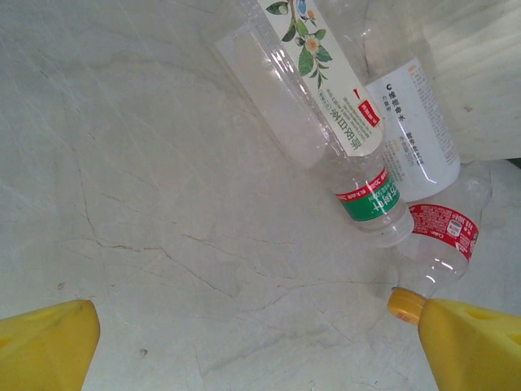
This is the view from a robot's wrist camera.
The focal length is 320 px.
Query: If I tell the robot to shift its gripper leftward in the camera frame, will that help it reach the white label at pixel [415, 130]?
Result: No.
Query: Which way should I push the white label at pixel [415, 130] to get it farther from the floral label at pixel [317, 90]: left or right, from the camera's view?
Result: Right.
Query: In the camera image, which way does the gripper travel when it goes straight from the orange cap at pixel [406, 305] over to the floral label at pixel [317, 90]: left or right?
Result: Left.
